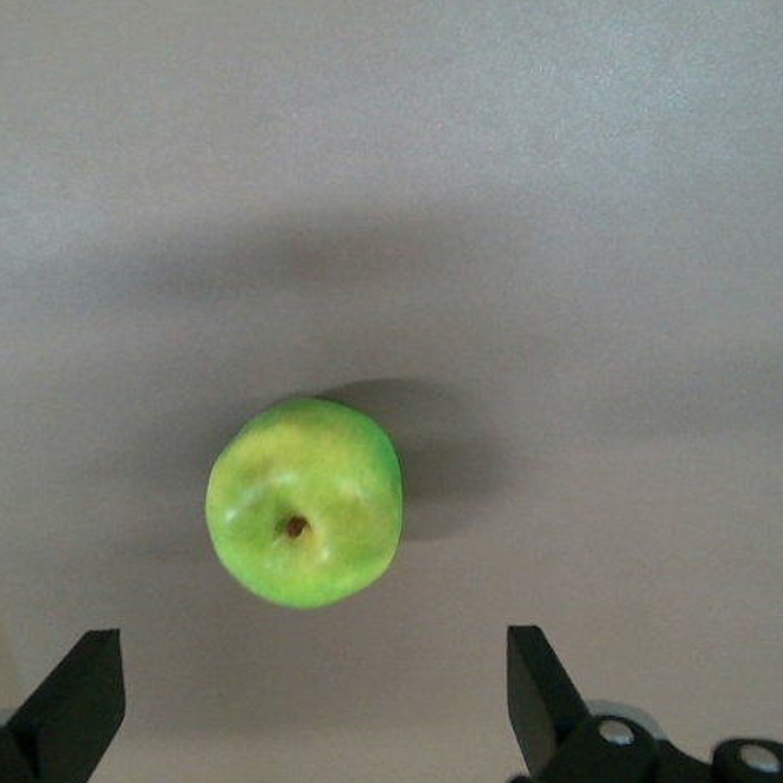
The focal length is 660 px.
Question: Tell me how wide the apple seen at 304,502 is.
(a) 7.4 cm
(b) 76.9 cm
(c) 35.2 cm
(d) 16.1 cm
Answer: a

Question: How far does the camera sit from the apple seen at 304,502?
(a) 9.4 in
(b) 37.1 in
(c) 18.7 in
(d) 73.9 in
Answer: a

